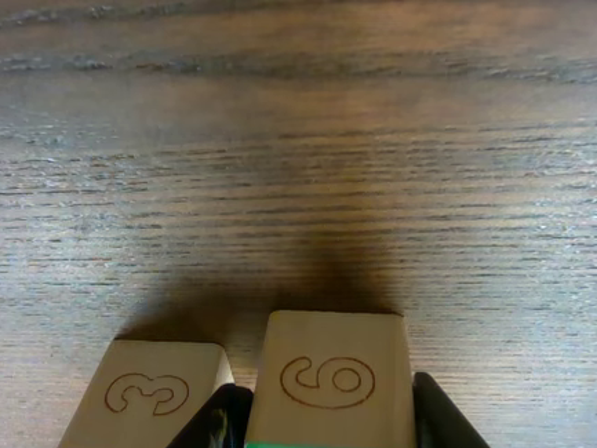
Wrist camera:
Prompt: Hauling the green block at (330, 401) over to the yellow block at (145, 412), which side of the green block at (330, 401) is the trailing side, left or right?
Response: right

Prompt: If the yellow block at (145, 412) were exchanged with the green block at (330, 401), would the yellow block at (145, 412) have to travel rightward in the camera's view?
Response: yes

